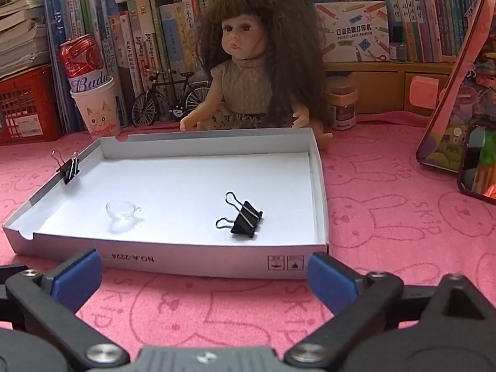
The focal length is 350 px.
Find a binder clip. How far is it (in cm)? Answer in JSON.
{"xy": [247, 220], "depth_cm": 31.2}
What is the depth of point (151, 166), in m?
0.47
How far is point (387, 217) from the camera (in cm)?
30.3
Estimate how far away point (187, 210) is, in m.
0.36
